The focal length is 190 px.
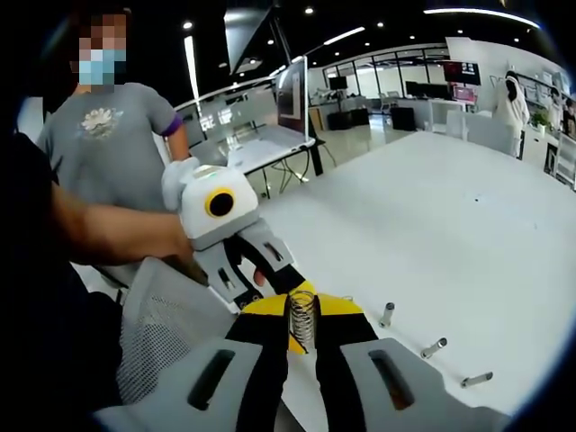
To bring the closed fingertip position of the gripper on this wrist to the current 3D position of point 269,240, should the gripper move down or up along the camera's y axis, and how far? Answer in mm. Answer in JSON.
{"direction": "up", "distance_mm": 36}

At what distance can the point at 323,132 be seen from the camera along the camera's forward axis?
4727mm

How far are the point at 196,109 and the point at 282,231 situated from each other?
17.758ft

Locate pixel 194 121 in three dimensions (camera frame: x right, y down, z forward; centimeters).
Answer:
(-273.3, -250.2, 426.3)

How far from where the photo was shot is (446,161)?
21.53 inches

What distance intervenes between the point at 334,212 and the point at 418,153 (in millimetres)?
535

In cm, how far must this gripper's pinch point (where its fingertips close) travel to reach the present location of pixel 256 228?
9.1

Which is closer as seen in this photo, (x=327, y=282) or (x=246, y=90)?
(x=327, y=282)

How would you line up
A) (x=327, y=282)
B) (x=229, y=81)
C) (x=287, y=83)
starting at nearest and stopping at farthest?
(x=327, y=282), (x=287, y=83), (x=229, y=81)

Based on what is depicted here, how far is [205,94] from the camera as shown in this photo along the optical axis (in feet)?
13.51

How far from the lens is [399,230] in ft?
1.17

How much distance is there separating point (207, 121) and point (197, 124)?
295 millimetres

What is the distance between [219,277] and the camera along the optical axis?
0.15 meters

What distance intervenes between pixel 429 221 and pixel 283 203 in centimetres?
40.9

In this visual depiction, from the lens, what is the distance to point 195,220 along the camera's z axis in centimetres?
14.2

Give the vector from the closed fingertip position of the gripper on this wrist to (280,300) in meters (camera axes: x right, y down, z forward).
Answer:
(-0.012, -0.014, -0.027)

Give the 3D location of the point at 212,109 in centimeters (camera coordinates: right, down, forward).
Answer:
(-224.2, -284.6, 430.8)

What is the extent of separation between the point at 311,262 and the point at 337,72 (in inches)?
244.22

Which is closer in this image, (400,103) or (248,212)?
(248,212)

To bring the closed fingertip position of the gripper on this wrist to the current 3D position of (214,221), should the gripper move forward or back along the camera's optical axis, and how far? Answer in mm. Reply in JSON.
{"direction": "forward", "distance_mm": 28}

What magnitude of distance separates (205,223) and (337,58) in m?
6.39

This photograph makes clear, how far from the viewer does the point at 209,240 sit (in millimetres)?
162

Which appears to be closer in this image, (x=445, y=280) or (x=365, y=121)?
(x=445, y=280)

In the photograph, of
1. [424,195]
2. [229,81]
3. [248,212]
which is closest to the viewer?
[248,212]

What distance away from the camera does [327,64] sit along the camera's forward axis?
14.829ft

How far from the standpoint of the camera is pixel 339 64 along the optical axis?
14.336ft

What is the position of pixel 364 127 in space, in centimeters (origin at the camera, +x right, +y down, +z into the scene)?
(181.5, -224.3, 437.7)
